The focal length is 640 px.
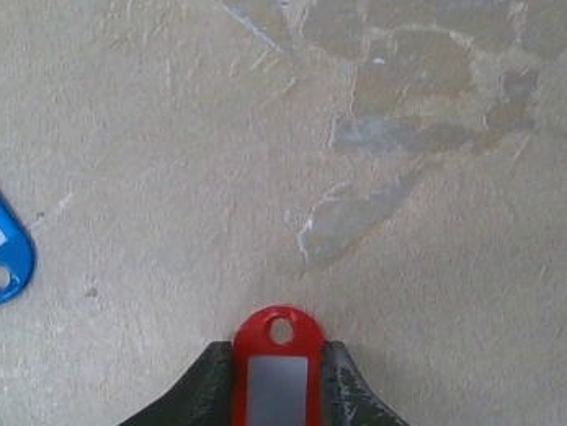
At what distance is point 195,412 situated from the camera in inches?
3.84

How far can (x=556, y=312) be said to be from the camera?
149 mm

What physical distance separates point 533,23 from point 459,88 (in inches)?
0.95

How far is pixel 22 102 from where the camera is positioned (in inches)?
6.27

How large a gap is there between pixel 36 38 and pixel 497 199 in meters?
0.119

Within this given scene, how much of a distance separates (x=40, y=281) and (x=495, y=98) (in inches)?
4.69

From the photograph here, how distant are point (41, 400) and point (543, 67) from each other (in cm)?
14.6

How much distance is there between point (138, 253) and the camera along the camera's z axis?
0.155 meters

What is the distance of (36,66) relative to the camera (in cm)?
16.0

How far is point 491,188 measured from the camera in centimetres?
15.2

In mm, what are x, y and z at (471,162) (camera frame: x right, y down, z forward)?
(45, -12, 152)

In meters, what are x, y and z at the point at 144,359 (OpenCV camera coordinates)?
(-0.033, 0.036, 0.153)

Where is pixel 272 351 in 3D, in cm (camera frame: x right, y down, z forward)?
(-0.3, 3.3, 15.0)

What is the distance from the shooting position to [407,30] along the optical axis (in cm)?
15.5

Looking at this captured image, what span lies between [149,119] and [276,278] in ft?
0.162

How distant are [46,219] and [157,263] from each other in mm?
29

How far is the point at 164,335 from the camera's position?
153mm

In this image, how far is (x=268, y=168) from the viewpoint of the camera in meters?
0.155
